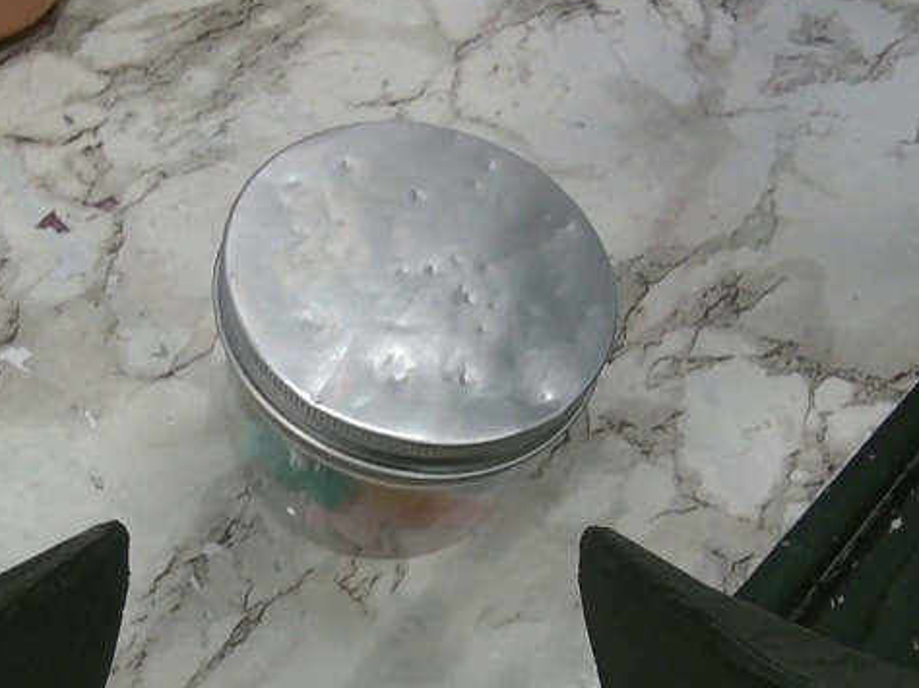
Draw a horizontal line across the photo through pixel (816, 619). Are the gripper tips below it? No.
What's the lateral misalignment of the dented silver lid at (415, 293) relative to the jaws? Right by 1.3cm.
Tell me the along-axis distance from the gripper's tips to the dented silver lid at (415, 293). Approx. 3.8cm.
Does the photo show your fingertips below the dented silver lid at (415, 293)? Yes.
